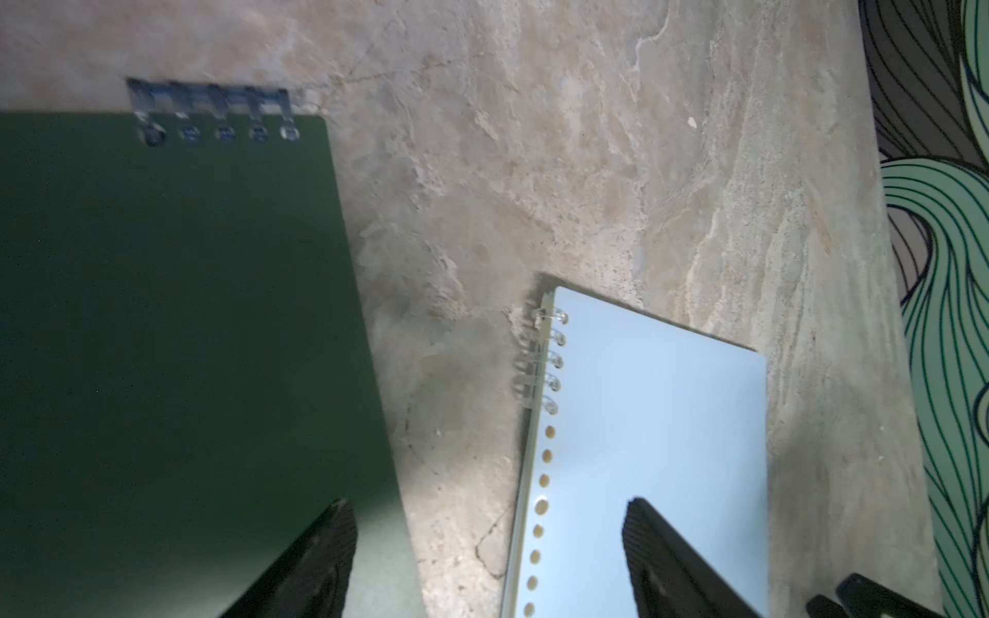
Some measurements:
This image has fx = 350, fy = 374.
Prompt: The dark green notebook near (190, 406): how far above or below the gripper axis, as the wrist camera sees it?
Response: 1.7 cm up

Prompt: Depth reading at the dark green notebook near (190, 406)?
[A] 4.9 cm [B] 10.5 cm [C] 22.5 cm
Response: B

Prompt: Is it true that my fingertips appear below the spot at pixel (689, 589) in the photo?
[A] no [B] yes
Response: A

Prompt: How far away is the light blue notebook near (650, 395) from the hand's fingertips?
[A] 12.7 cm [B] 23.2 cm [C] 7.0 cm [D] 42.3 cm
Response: A

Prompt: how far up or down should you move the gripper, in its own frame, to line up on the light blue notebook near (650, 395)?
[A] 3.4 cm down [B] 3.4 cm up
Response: A

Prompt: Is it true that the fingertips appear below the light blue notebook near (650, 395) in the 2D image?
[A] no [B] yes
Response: B

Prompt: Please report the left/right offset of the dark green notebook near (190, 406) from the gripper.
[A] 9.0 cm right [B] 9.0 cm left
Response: B

